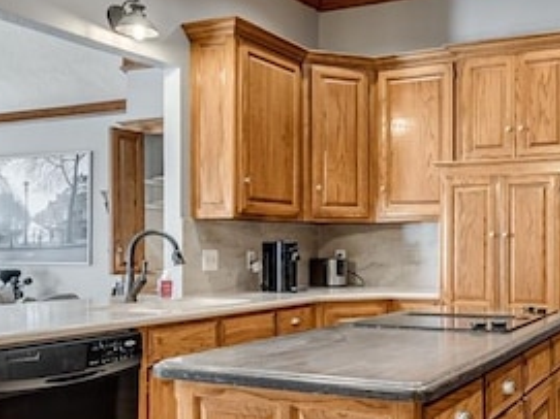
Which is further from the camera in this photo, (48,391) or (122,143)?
(122,143)

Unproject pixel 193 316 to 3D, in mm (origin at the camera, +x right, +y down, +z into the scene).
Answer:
(-356, 478, 3060)

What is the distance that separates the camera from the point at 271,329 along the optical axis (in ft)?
11.8

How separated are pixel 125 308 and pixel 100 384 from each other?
24.5 inches

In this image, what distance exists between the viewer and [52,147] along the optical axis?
754 centimetres

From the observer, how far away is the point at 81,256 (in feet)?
23.6

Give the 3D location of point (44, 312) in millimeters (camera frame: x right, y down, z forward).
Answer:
(-984, 461, 3183)

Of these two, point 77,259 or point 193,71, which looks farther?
point 77,259

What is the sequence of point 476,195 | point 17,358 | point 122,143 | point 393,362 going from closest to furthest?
point 393,362
point 17,358
point 476,195
point 122,143

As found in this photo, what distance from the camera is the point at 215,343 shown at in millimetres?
3224

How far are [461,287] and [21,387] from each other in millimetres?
2344

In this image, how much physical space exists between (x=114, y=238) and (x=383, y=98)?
333cm

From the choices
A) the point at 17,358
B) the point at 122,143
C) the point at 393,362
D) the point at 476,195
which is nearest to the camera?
the point at 393,362

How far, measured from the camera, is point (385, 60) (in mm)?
4459

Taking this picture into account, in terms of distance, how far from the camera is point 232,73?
392 centimetres

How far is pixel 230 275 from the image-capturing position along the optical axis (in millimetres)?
4301

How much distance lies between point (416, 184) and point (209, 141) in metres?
1.34

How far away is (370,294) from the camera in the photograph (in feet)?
13.7

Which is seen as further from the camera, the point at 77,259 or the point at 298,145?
the point at 77,259

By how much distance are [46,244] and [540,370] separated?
6294 millimetres

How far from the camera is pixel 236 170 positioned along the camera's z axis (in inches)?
154

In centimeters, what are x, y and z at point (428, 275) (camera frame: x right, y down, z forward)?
(105, 46, 453)

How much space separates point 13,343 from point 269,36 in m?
2.39
